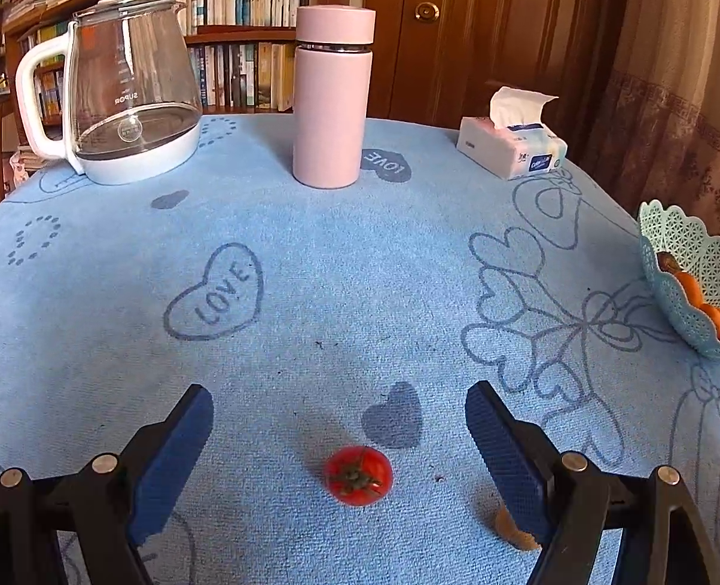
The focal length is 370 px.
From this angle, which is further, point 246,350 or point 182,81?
point 182,81

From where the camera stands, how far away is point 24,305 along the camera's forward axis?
0.172 meters

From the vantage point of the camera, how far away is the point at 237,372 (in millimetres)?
178

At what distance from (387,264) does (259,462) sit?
15.5cm

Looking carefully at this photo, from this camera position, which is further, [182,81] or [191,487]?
[182,81]

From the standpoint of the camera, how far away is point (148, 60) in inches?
10.21

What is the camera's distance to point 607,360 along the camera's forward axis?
211 mm

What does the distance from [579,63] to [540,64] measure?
14.6 cm

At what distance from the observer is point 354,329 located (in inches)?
8.21

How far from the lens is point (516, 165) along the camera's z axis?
37.9 cm

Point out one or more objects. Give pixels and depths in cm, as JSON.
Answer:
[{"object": "brown wooden bookcase", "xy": [247, 0], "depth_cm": 79.4}]

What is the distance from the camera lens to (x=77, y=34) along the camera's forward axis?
0.652ft

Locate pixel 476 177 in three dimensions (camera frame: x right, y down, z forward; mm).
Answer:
(129, -125, 377)

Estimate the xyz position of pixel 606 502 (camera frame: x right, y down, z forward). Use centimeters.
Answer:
(5.3, 4.4, 5.5)

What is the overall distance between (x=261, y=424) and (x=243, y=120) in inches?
15.83

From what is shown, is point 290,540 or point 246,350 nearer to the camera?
point 290,540

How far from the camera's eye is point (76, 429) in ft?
0.437

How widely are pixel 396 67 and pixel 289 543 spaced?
122.5cm
